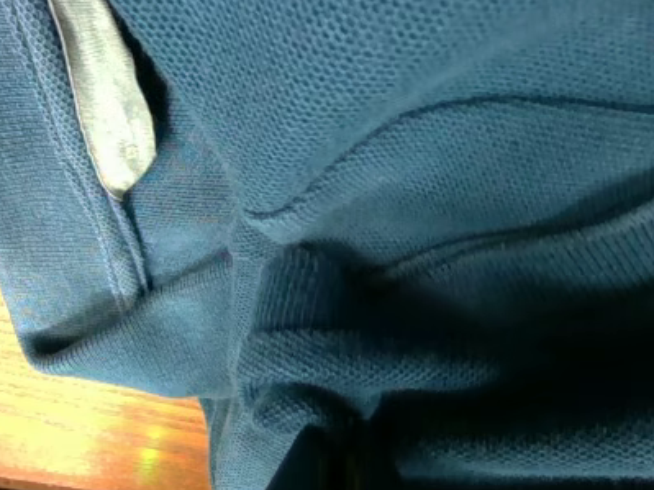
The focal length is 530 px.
the point at 595,12 camera range:
7.6 centimetres
Distance (the point at 253,123, the point at 585,174):
5.9 centimetres
the point at 113,472 compared to the point at 585,174, nearer:
the point at 585,174
the point at 217,31 camera distance:
7.7 centimetres
the point at 253,123 distance from viewpoint:
8.6 centimetres
the point at 595,12 / the point at 474,317 distance:
5.8 centimetres
measured depth of the point at 474,317:
10.6 centimetres
the point at 348,245 range from camera:
10.6 centimetres
